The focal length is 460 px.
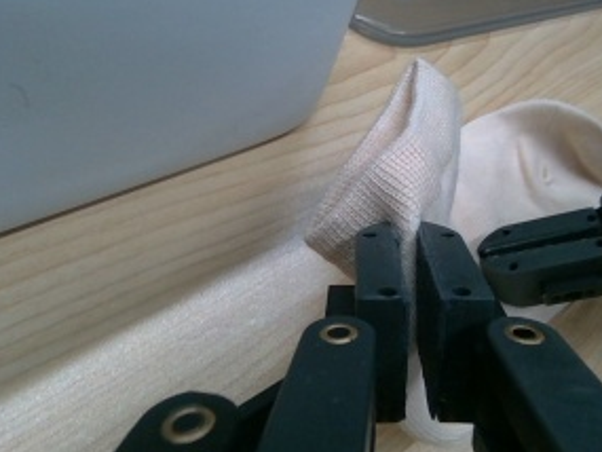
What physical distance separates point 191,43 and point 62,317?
7.9 cm

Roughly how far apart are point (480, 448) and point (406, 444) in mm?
56

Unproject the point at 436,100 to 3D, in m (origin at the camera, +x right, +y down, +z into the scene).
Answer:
(0.040, -0.037, 0.131)

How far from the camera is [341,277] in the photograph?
0.15 m

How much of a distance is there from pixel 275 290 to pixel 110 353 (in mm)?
48

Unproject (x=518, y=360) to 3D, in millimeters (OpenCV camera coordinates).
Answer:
(30, 19, 60)

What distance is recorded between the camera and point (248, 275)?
14.8cm

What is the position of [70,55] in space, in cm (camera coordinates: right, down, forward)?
(-4.8, -3.6, 10.4)

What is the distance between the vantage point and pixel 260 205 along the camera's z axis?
0.541 ft

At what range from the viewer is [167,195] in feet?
0.52

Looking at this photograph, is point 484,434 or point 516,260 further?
point 516,260

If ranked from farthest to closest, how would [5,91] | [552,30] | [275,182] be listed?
[552,30] → [275,182] → [5,91]

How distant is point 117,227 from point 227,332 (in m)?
0.05

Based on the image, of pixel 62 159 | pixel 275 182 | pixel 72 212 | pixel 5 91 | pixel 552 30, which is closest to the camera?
pixel 5 91

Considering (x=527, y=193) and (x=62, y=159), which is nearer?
(x=62, y=159)

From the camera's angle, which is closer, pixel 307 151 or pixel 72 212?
pixel 72 212

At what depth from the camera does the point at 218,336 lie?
0.14 metres

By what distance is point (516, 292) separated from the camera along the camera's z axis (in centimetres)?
14.4

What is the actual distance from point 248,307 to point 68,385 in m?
0.05

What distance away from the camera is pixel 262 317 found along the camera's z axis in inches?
5.53

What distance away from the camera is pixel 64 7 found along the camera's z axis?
94 millimetres

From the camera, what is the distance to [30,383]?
0.12 m

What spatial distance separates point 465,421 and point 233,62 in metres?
0.11
